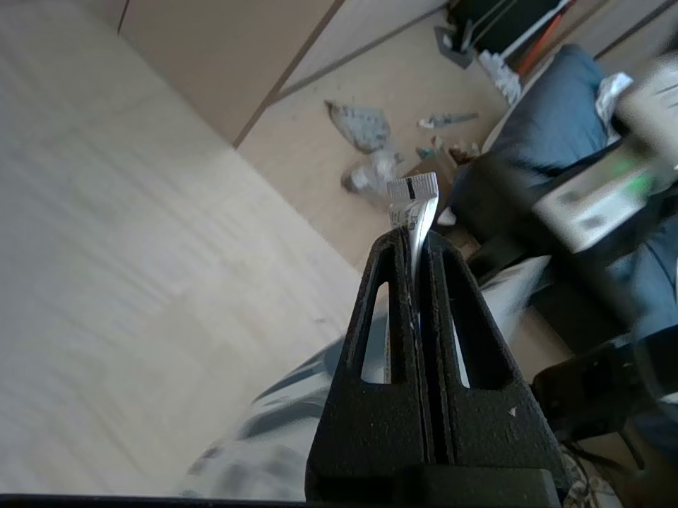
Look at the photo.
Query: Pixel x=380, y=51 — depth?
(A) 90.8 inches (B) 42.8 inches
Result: (A)
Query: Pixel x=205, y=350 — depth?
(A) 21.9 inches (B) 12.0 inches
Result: (B)
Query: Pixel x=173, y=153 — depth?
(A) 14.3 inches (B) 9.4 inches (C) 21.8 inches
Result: (A)
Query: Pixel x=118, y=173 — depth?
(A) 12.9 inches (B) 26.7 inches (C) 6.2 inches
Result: (A)
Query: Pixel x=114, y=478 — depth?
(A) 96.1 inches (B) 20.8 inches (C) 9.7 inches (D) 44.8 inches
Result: (C)
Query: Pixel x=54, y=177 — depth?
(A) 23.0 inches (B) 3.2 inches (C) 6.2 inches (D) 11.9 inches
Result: (D)
